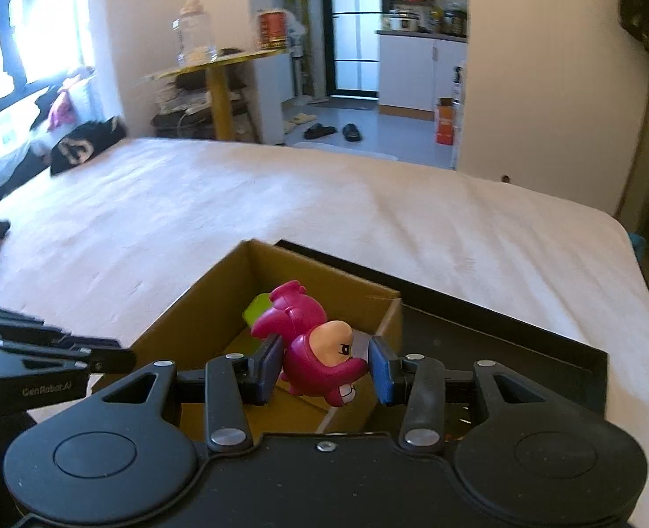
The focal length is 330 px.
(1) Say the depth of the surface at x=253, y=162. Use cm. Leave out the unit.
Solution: 74.8
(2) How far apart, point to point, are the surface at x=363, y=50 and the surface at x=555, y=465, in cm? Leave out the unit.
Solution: 356.5
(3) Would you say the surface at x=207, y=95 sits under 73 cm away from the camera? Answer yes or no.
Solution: no
